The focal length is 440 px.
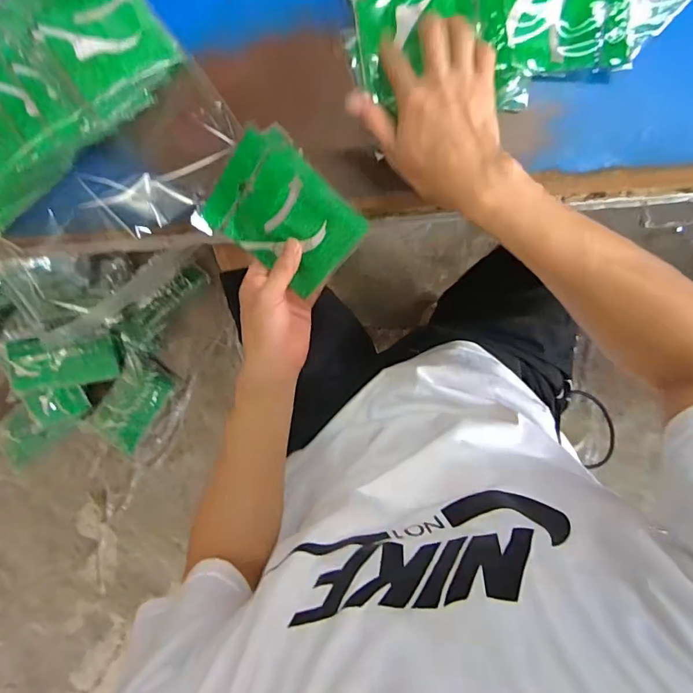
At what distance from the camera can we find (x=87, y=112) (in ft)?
1.398

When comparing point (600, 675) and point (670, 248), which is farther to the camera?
point (670, 248)

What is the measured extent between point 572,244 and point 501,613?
254 millimetres

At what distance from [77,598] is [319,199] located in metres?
1.506

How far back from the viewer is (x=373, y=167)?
422 mm

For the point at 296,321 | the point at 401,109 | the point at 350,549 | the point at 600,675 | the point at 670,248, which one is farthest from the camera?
the point at 670,248

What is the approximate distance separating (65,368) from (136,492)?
0.412m

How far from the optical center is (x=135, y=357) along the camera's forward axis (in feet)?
3.858

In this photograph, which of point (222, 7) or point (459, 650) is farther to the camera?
point (222, 7)

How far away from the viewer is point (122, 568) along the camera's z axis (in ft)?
4.336

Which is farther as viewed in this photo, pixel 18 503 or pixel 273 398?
pixel 18 503

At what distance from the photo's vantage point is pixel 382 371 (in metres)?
0.550

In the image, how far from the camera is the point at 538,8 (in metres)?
0.399

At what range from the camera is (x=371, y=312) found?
1311mm

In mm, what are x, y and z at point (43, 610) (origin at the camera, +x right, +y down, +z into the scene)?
(-893, 779, 1292)

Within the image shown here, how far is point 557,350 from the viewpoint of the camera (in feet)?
1.977

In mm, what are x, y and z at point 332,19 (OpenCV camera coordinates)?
(-14, -321, 430)

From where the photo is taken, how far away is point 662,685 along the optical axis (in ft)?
0.636

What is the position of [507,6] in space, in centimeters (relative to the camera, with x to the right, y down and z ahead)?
(14.7, -31.0, 39.9)

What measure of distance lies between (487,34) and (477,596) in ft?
1.485

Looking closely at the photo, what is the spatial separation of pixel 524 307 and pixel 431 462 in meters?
0.312

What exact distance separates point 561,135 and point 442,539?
374 millimetres

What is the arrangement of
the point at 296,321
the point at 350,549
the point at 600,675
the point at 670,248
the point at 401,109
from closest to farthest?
the point at 600,675, the point at 350,549, the point at 401,109, the point at 296,321, the point at 670,248
